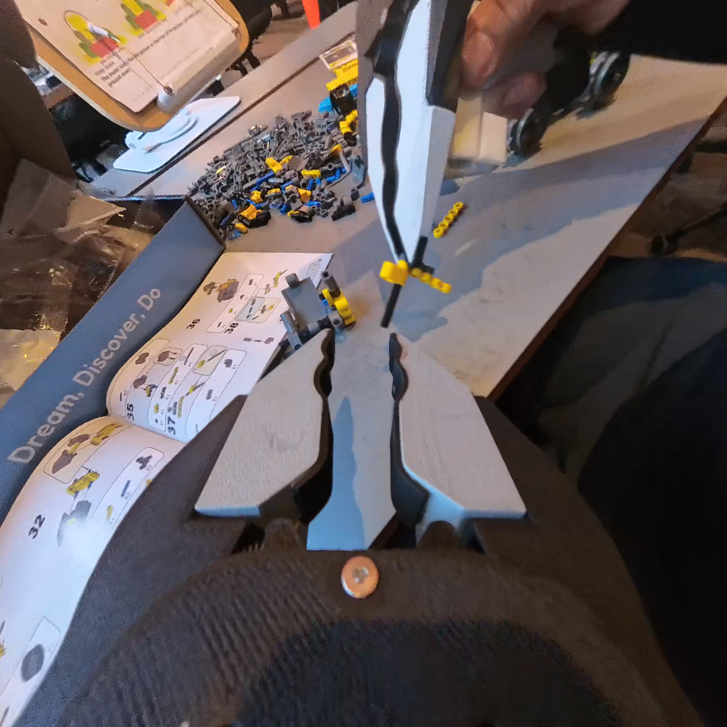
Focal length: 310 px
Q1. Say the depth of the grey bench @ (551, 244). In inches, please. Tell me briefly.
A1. 8.2 inches, roughly.

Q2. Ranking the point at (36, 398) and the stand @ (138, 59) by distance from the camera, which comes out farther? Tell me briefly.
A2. The stand @ (138, 59) is the more distant one.

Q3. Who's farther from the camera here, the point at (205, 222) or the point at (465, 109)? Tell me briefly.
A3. The point at (205, 222), it's more distant.

